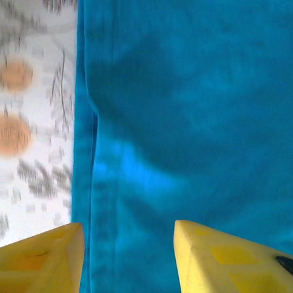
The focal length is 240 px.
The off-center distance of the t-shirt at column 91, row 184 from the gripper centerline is 26 millimeters to the left.
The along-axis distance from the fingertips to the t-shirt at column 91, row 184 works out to 77 millimeters.
